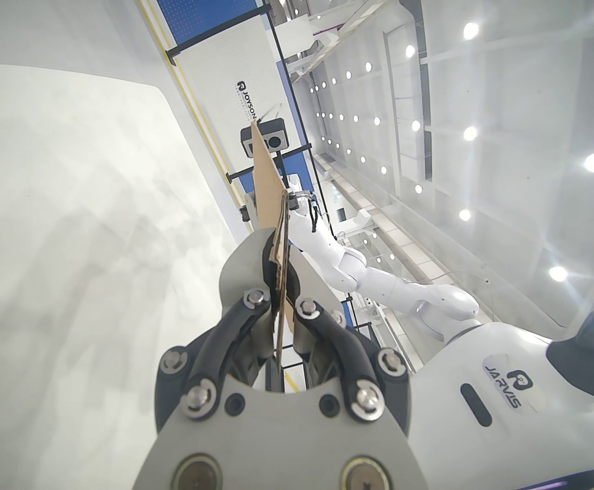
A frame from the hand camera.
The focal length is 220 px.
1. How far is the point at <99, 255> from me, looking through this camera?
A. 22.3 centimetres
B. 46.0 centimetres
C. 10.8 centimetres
A
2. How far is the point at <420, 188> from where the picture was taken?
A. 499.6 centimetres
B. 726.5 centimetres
A
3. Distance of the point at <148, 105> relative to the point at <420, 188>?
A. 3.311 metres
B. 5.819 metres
B
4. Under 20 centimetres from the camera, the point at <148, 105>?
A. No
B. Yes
A
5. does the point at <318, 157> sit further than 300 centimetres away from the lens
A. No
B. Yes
B
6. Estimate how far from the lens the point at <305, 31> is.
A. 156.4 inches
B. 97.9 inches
A
